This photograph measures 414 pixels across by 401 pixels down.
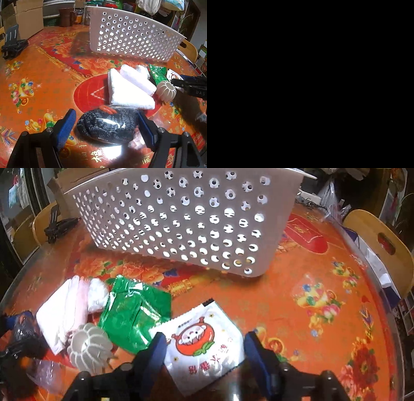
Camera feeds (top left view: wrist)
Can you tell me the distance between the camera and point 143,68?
0.185 meters

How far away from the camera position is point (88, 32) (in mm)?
370

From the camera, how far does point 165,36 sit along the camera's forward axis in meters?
0.188

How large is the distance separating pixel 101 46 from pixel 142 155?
235 millimetres

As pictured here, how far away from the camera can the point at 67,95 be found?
0.492 feet

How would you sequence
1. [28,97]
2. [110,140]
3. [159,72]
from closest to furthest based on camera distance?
1. [110,140]
2. [28,97]
3. [159,72]

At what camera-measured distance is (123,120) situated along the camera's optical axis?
0.089 meters

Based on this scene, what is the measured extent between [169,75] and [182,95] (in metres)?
0.068

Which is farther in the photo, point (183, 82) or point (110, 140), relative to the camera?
point (183, 82)

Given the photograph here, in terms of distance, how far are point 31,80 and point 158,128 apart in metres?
0.224

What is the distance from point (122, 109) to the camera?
10.0 centimetres

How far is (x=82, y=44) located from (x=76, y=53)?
0.196ft

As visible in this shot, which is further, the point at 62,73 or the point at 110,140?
the point at 62,73

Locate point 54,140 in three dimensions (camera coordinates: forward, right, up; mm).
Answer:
(57, -38, -43)

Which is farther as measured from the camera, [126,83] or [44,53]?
[44,53]

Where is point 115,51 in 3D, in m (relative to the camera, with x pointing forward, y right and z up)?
(0.231, 0.029, 0.084)

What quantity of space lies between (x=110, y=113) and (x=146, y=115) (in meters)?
0.086

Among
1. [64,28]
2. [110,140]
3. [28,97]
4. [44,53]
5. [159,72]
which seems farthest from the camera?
[64,28]

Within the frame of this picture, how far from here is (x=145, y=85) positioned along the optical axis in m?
0.155

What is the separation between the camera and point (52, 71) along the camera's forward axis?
7.18 inches

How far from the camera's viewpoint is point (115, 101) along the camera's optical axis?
12.5 cm

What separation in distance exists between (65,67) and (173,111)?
0.250 m

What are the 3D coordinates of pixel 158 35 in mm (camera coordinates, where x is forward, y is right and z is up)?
(189, 136, 123)
